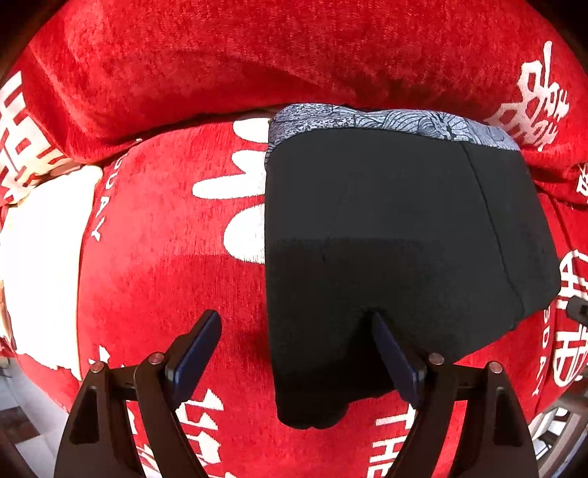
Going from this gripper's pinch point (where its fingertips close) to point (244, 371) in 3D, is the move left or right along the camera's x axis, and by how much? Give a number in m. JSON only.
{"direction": "left", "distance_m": 0.040}

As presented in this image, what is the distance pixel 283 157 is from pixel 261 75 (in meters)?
0.096

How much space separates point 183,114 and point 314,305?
10.36 inches

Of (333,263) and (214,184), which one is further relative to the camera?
(214,184)

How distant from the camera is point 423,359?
7.3cm

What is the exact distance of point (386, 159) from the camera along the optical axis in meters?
0.160

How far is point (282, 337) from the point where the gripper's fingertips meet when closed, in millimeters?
21

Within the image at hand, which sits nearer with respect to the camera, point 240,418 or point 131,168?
point 240,418

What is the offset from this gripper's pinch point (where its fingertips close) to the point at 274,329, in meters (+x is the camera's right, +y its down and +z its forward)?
(-0.013, 0.015, 0.004)

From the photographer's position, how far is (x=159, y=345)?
6.70 inches

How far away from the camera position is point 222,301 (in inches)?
6.91

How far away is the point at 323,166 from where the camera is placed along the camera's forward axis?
161 mm

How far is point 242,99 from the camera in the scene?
0.204m

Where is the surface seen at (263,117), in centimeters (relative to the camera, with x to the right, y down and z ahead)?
(-3.7, -15.5, 23.1)

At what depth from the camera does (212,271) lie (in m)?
0.183

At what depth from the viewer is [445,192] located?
0.494ft

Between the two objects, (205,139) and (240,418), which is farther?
(205,139)

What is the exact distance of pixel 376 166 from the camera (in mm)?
158

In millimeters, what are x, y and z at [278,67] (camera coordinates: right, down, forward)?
(-16, -167, 157)

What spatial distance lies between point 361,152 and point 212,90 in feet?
0.546

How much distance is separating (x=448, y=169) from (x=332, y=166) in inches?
4.21

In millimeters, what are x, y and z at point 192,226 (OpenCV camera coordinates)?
(-96, -22, 195)

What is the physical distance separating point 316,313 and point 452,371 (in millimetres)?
87

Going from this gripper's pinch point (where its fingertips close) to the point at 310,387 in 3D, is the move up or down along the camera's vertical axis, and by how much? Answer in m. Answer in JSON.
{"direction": "down", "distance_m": 0.052}

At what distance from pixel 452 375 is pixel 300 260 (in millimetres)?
108
